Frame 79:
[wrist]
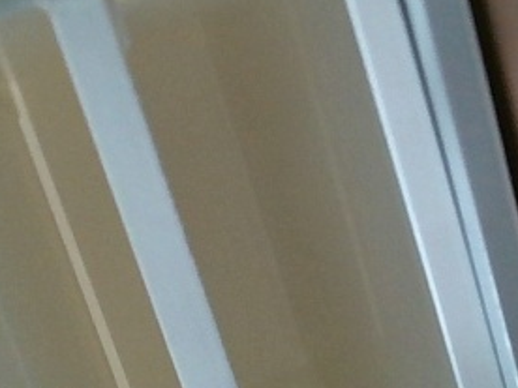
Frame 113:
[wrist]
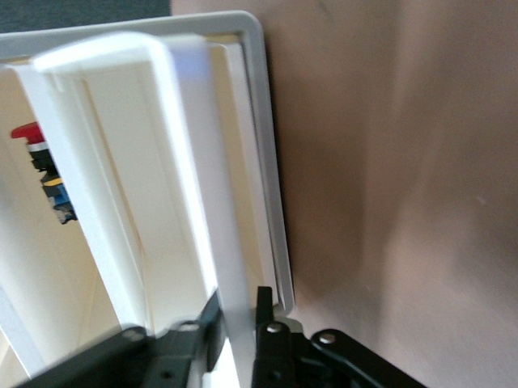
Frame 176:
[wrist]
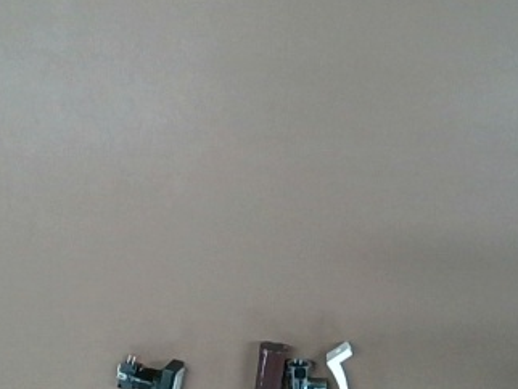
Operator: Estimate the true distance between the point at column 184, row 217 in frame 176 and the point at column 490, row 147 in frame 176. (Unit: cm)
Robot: 29.7
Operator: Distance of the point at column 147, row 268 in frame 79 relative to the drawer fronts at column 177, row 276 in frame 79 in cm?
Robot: 0.7
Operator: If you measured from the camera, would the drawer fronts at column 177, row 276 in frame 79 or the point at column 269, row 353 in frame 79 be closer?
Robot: drawer fronts at column 177, row 276 in frame 79
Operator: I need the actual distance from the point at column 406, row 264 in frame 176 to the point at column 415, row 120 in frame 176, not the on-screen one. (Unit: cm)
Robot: 13.7
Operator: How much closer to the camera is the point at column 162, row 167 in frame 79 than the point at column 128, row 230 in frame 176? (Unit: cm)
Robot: 44.4
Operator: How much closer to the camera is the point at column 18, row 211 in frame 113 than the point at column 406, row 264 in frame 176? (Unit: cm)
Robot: 35.2
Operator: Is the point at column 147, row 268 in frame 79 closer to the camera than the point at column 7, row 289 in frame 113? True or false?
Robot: True
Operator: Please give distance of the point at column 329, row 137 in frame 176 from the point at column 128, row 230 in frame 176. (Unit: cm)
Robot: 21.5
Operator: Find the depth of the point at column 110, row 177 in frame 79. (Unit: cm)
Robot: 16.4
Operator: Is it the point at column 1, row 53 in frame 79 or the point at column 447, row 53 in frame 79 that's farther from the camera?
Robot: point at column 1, row 53 in frame 79
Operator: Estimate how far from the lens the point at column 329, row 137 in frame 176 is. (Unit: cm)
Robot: 60.5
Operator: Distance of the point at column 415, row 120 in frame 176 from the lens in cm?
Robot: 60.3
